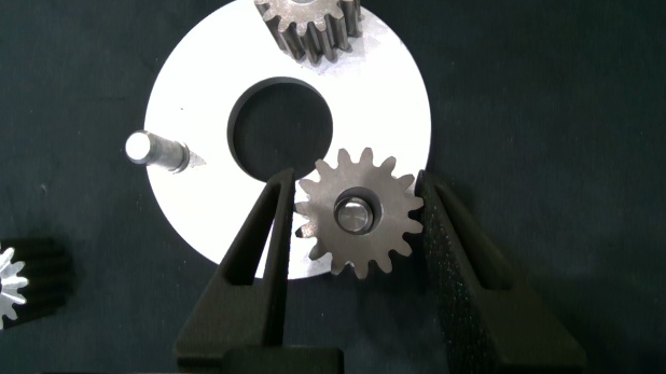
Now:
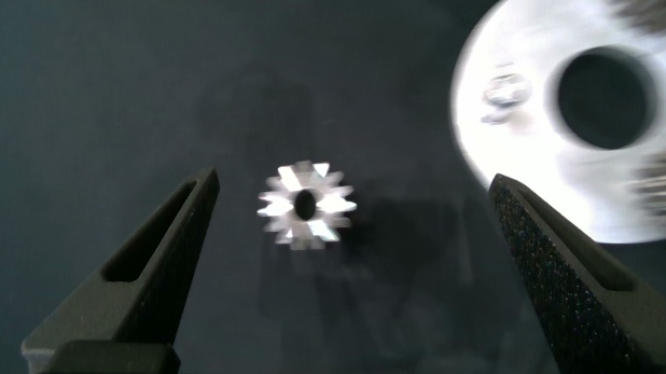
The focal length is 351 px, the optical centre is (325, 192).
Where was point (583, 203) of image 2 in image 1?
hidden
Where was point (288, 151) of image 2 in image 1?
[8, 222]
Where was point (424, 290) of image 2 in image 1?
[143, 347]
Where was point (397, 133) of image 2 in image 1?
[104, 190]
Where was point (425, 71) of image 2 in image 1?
[124, 124]
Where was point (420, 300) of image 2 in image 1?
[141, 358]
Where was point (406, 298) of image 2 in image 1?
[128, 357]
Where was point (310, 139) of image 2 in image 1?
[27, 208]
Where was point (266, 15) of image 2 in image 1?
out of view
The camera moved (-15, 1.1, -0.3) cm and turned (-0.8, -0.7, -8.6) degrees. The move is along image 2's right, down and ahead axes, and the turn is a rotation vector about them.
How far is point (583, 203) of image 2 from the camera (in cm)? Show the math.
Match in image 1: hidden, so can't triangulate
Estimated depth ≈ 16.5 cm
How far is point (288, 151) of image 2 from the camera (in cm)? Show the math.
Match in image 1: (8, 222)
Lens distortion: small
With the camera's turn undone = (8, 222) rotated by (0.8, 0.7, 8.6) degrees = (15, 170)
Parallax in x = 15 - 288 = -273 px
Pixels from centre = 15 - 325 = -310 px
Depth = (focal length × move right - pixels from centre × move ahead) / parallax = (351 × (-15) - (-310) × (-0.3)) / (-273) = (-5265 - 93) / (-273) = -5358 / (-273) = 19.6 cm
